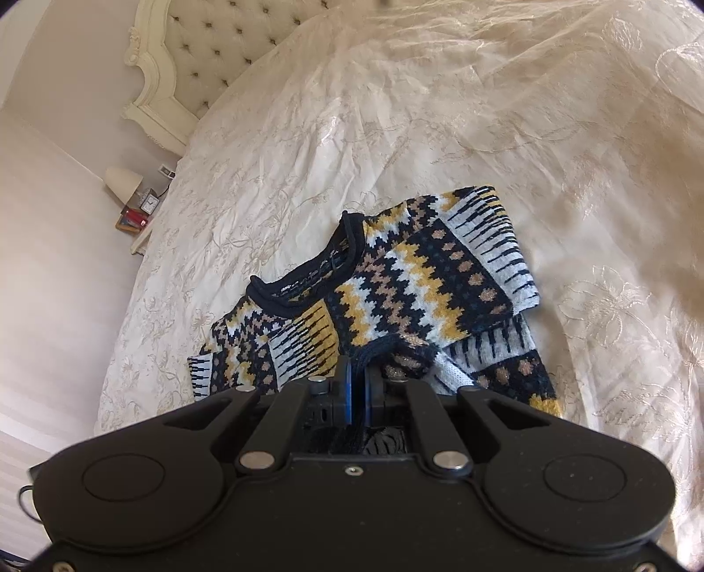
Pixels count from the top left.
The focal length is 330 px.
### Tell me the distance from the viewpoint to point (400,212).
A. 60.7 cm
B. 34.0 cm
B

### Tell me the distance from the viewpoint to point (221,157).
A. 93.3 cm
B. 161.8 cm
C. 486.9 cm
D. 280.7 cm
A

### Tell me the distance from the viewpoint to point (335,39).
A. 24.0 cm
B. 172.9 cm
C. 46.3 cm
D. 89.5 cm
D

### Tell me the distance from the viewpoint to point (587,57).
A. 19.9 cm
B. 43.3 cm
A

### Tell me the distance from the viewpoint to point (483,303).
A. 13.9 cm
B. 23.4 cm
C. 8.3 cm
D. 4.9 cm
B

